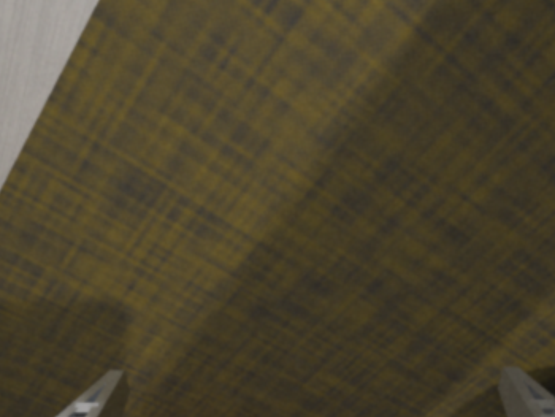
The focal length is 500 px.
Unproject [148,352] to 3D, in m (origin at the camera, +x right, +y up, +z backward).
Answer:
(-0.044, -0.049, -0.171)

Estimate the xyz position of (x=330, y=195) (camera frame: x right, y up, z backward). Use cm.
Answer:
(1.5, 0.4, -14.1)

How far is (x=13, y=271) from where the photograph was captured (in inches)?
6.11

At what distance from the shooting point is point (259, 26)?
0.12 m

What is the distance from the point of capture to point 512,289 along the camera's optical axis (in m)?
0.16

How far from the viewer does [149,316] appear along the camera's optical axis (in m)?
0.16

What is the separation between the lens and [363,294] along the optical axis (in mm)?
157

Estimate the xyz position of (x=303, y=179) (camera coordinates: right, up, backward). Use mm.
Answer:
(7, 8, -139)

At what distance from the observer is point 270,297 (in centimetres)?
15.8

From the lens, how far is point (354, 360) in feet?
0.56

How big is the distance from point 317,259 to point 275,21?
0.226ft

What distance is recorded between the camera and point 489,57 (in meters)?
0.12

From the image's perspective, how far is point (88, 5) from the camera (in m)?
0.12

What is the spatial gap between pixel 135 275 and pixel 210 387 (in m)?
0.05
